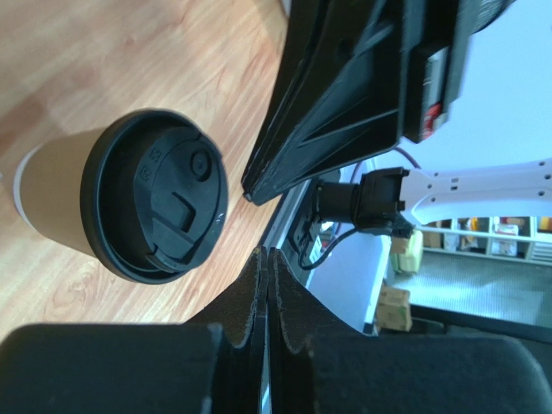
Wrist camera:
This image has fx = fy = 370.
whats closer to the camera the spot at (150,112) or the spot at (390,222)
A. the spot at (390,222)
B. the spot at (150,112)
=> B
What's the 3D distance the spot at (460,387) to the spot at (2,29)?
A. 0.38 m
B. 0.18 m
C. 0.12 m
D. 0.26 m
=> D
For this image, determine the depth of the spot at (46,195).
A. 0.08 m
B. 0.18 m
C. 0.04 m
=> B
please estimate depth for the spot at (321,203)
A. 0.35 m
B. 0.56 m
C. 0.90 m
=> B
